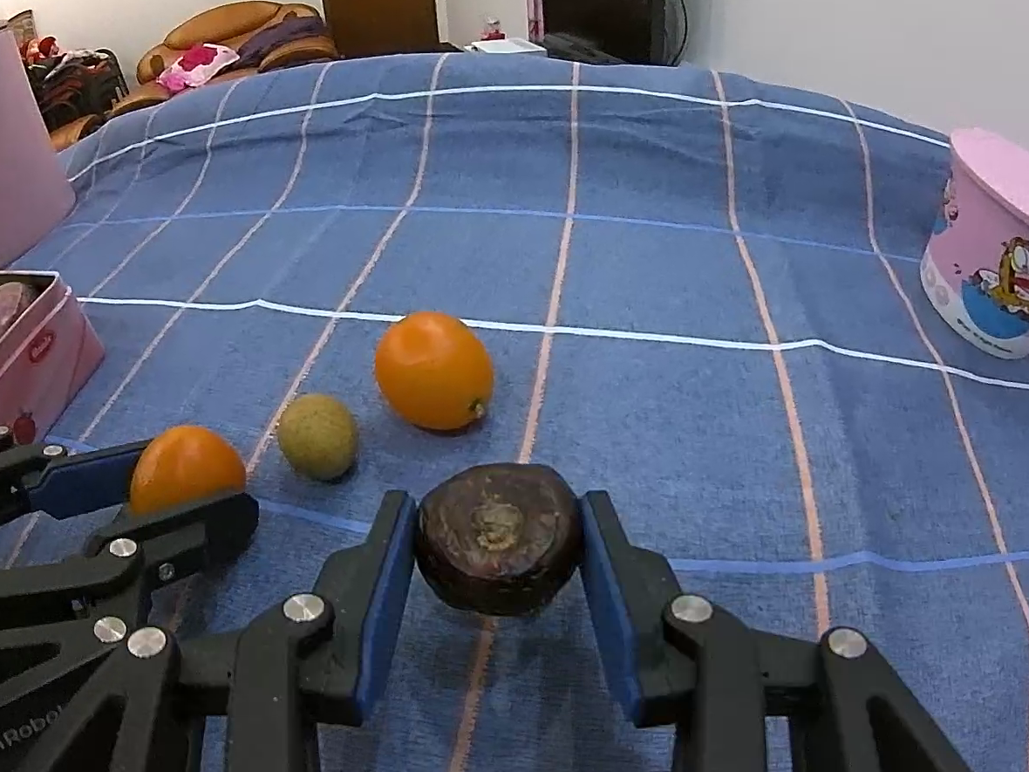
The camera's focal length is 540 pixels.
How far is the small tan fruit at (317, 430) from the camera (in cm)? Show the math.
Physical size ≈ 2.7 cm
Opposite edges: (317, 393), (317, 481)
Apparent size = 481 - 393 = 88 px
Depth = focal length × physical size / apparent size = 540 × 2.7 / 88 = 16.6 cm
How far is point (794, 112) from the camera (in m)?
0.25
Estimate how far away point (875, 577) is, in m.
0.11
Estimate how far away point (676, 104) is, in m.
0.27
